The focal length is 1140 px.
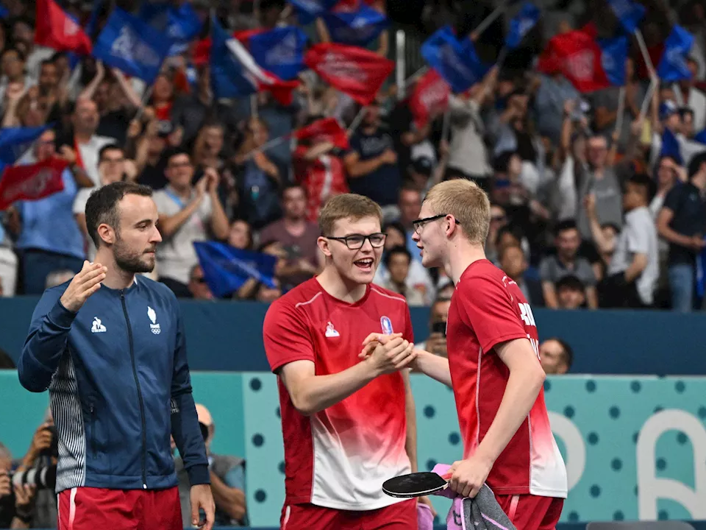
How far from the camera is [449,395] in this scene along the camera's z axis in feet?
28.4

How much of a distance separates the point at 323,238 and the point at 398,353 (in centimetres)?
90

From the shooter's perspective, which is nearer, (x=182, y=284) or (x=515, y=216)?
(x=182, y=284)

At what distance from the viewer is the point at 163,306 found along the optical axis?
5.36 metres

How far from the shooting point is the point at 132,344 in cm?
511

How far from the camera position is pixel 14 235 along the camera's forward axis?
10.3 metres

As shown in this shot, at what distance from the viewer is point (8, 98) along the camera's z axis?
1096cm

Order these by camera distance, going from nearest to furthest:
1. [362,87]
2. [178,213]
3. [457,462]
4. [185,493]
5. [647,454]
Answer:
[457,462] < [185,493] < [647,454] < [178,213] < [362,87]

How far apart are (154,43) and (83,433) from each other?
723 centimetres

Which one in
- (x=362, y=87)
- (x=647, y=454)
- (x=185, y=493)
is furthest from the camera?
(x=362, y=87)

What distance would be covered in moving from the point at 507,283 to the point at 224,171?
23.3ft

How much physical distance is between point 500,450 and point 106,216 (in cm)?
210

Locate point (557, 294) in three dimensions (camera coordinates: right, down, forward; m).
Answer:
(2.17, 0.31, 12.02)

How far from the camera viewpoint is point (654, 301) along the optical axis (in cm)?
1290

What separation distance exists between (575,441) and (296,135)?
16.1ft

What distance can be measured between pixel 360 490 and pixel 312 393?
0.57 meters

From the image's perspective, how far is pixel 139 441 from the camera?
500 centimetres

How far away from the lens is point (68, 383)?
5.02 meters

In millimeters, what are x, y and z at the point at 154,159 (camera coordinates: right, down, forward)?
(-1945, -1032, 11135)

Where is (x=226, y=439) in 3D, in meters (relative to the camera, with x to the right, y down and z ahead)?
(-0.89, 1.24, 8.05)

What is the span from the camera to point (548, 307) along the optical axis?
11826 millimetres

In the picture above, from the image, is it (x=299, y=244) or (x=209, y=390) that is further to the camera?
(x=299, y=244)
